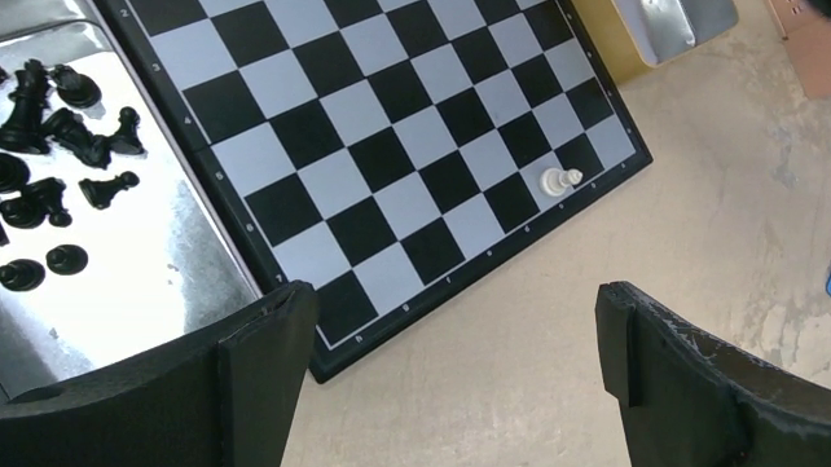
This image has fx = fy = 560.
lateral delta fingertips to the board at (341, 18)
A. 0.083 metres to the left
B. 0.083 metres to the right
A
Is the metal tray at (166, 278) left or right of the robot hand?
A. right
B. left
B
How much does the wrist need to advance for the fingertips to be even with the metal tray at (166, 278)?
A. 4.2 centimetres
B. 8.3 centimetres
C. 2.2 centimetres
B
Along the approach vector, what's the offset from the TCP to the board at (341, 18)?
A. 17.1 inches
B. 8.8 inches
B
